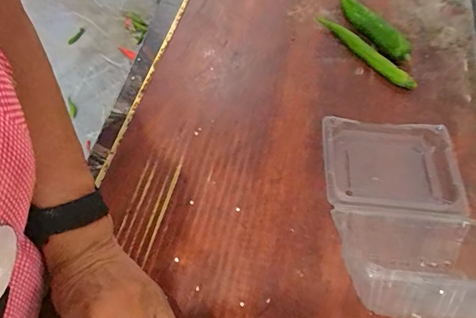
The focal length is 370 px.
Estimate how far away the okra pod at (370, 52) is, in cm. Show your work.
Endpoints: (318, 16), (413, 88)
True size ~ 15.5 cm
Size in the image = sqrt((413 - 318)**2 + (88 - 16)**2) = 119 px
Depth = focal length * true size / size in the image = 370 * 15.5 / 119 = 48.2 cm
